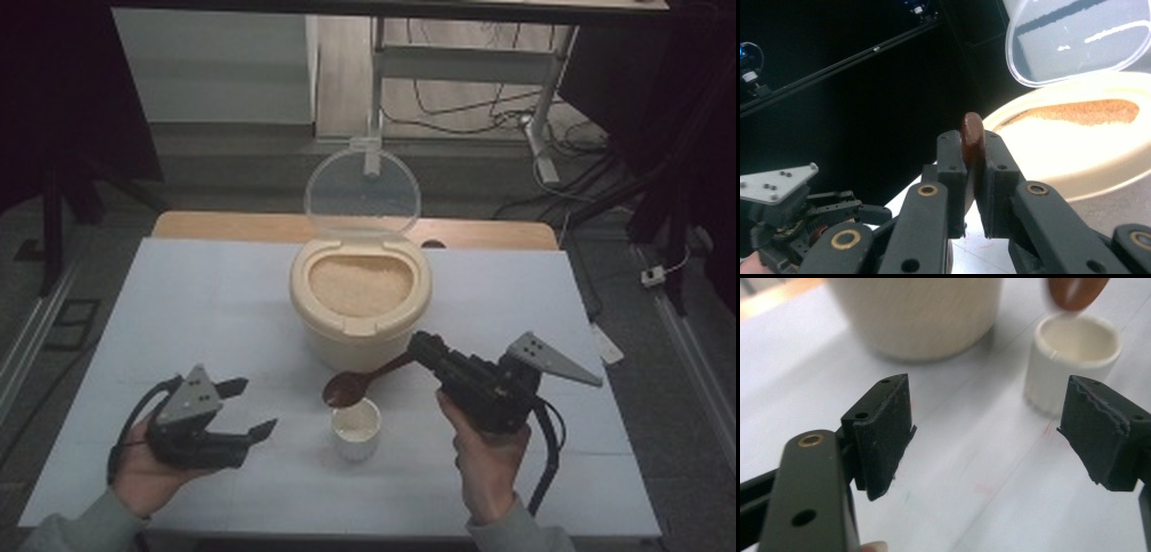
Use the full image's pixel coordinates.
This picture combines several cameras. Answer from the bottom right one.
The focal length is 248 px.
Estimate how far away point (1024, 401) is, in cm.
23.7
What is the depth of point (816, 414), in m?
0.23
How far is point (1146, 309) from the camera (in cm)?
32.0
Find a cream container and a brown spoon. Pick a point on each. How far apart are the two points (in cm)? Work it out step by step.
Cream container: at (917, 312), depth ≈ 20.0 cm
Brown spoon: at (1077, 291), depth ≈ 18.2 cm
Offset in the image plane ≈ 12.3 cm
Depth offset = 20.0 − 18.2 = 1.8 cm
Straight-line distance = √(offset in the image plane² + depth offset²) = √(12.3² + 1.8²) = 12.4 cm
